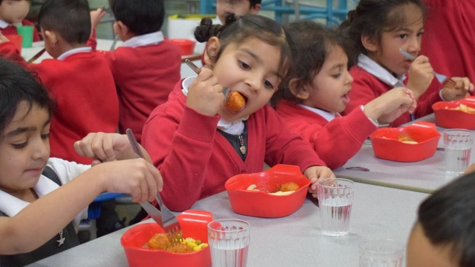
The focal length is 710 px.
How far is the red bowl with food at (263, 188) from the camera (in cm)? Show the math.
Opposite edges: (229, 203), (310, 182)
Physical size ≈ 20.6 cm
Size in pixels = √((310 - 229)² + (203 - 182)²) = 84 px
Depth = focal length · physical size / size in pixels = 710 · 20.6 / 84 = 174.1 cm
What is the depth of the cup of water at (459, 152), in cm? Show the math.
Opposite edges: (456, 129), (456, 176)
Physical size ≈ 13.7 cm
Size in pixels = 176 - 129 = 47 px
Depth = focal length · physical size / size in pixels = 710 · 13.7 / 47 = 207.0 cm
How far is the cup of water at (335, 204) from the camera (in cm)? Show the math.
Opposite edges: (334, 178), (337, 236)
Physical size ≈ 13.3 cm
Size in pixels = √((337 - 334)² + (236 - 178)²) = 58 px
Depth = focal length · physical size / size in pixels = 710 · 13.3 / 58 = 162.8 cm
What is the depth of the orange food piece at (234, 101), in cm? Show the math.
Opposite edges: (235, 91), (235, 112)
Physical size ≈ 5.8 cm
Size in pixels = 112 - 91 = 21 px
Depth = focal length · physical size / size in pixels = 710 · 5.8 / 21 = 196.1 cm
